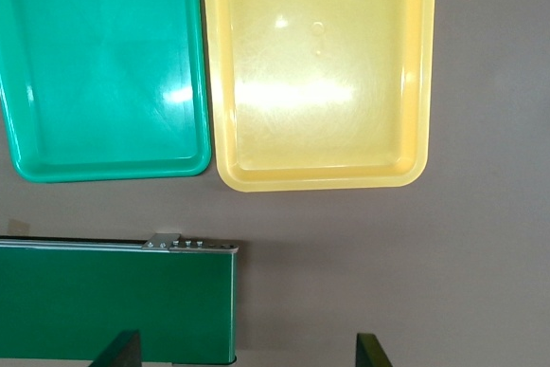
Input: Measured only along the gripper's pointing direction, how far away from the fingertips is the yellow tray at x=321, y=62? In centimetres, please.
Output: Roughly 32.0 centimetres.
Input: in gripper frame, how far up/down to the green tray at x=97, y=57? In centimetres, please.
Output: Up: 21.4 centimetres.
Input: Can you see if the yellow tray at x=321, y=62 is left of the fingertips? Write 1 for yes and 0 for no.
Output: 0
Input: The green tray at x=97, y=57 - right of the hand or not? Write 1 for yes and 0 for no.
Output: 0
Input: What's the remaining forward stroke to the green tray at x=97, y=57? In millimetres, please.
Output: Roughly 323 millimetres.
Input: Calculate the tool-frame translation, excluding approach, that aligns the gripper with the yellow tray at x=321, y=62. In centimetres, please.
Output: Right: 7.1 centimetres, then up: 20.7 centimetres.
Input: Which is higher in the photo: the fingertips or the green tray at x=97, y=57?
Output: The green tray at x=97, y=57.
